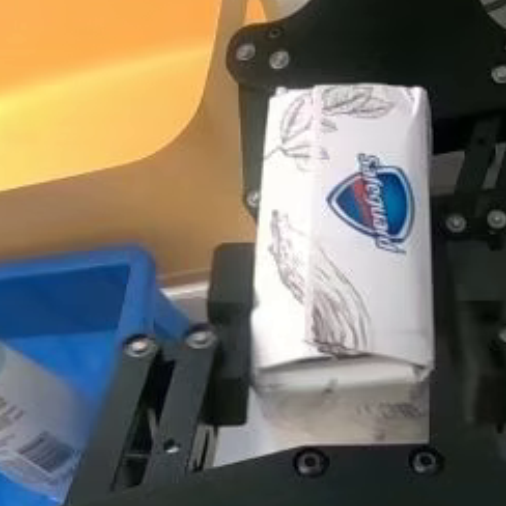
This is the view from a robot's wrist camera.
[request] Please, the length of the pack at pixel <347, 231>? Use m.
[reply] 0.066 m.
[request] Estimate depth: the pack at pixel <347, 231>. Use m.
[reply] 0.150 m.
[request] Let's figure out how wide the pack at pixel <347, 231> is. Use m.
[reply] 0.032 m.
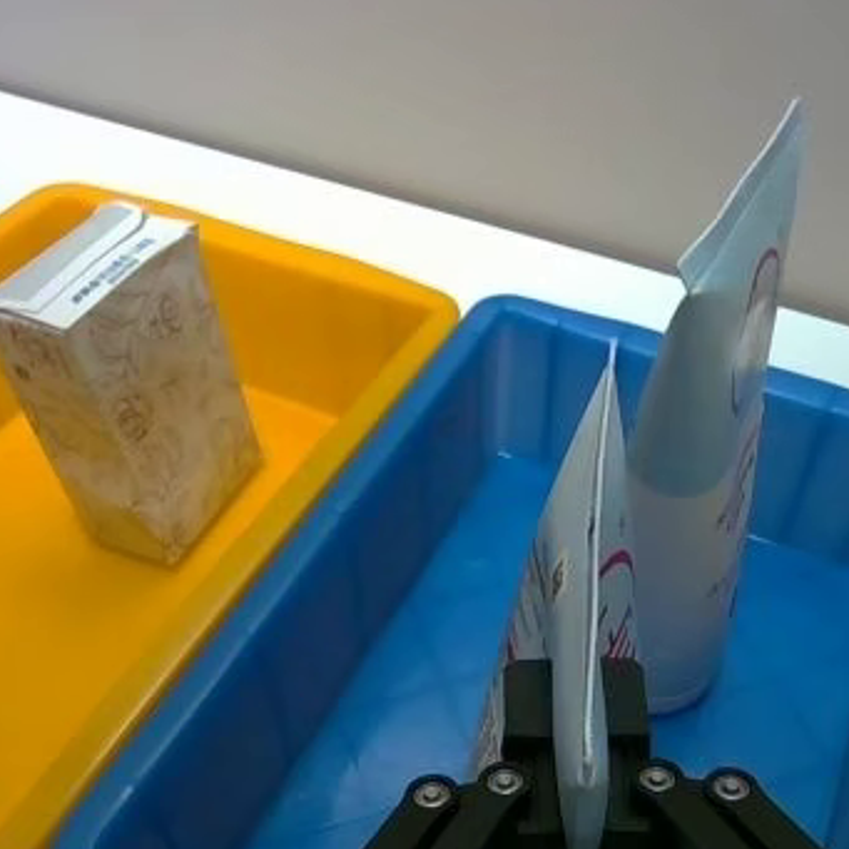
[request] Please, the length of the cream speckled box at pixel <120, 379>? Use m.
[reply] 0.106 m.
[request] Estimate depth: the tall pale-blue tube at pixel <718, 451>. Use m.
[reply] 0.217 m.
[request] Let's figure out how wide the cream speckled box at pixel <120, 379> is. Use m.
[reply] 0.065 m.
